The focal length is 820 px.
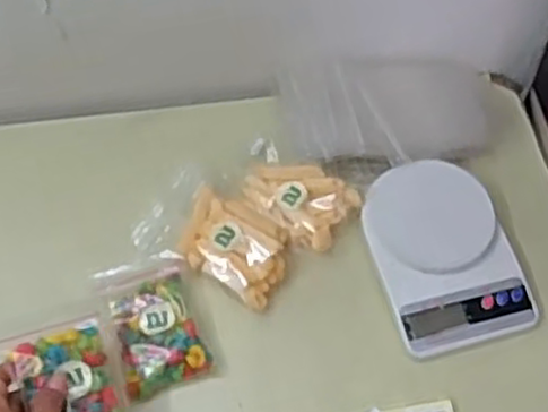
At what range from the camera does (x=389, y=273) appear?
2.477ft

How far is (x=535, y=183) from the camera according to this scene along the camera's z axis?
0.82 metres

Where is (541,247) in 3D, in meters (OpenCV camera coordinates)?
(0.260, 0.040, 0.792)

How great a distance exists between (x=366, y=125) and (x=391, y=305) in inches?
7.03

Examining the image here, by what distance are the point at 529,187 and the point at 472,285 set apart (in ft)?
0.44

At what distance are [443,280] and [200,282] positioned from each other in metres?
0.22

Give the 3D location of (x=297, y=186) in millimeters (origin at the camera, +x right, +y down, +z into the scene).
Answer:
(23, -19, 782)

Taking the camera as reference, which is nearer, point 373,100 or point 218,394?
point 218,394

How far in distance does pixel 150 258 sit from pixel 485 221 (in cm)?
31.5

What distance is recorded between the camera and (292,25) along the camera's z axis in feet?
2.52

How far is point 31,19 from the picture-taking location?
740mm

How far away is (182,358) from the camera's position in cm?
70.8

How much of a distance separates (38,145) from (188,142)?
0.15 metres

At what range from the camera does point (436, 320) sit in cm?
73.9

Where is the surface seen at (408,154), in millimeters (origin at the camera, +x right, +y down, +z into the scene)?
(131, -50, 798)

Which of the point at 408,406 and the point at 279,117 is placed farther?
the point at 279,117

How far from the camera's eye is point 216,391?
2.350 feet

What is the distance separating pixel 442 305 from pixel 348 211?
0.12 meters

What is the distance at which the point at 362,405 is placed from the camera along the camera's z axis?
28.43 inches

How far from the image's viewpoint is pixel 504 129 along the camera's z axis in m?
0.84
